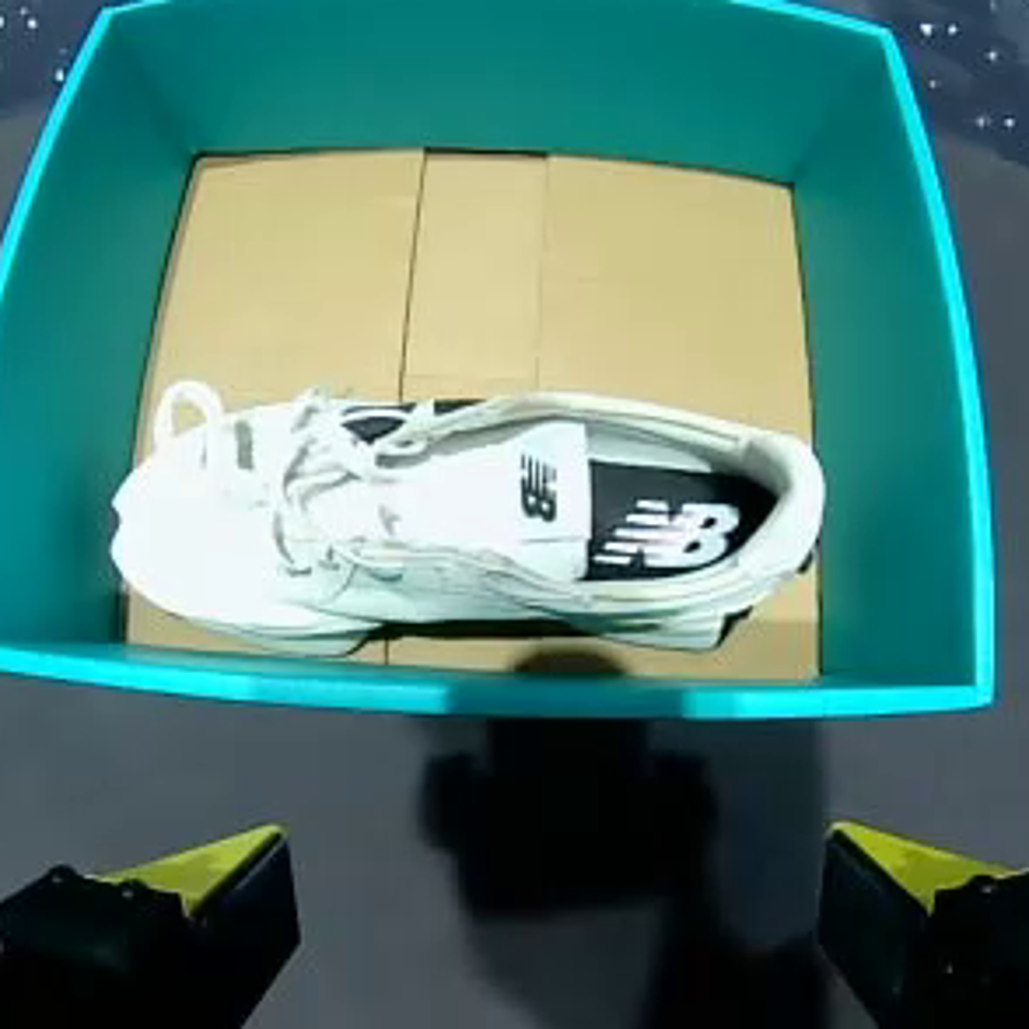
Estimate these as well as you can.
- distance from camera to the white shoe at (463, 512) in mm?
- 247 millimetres
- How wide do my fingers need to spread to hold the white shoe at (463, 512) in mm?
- 79 millimetres
